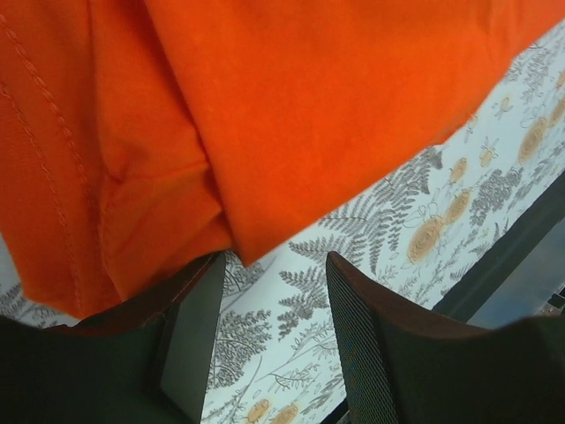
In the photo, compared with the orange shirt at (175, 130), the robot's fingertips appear lower.
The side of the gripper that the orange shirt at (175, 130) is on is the left.
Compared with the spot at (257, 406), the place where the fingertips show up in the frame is higher.
